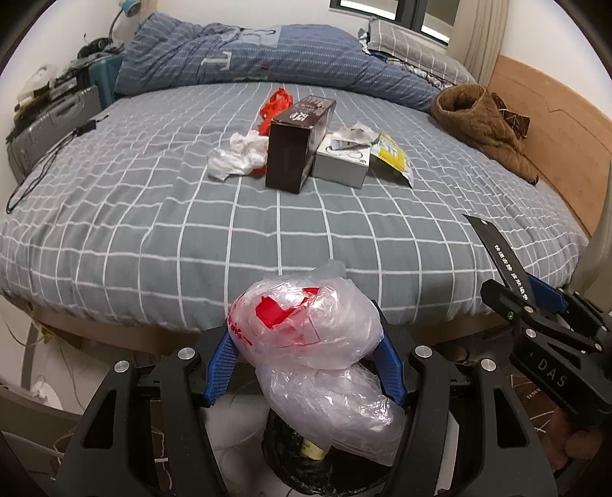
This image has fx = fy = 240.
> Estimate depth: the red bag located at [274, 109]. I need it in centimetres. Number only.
33.7
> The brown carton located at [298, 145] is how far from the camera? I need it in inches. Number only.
9.1
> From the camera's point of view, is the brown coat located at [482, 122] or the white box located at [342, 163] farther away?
brown coat
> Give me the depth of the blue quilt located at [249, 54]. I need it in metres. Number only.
0.666
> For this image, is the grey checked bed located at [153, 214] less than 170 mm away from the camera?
nope
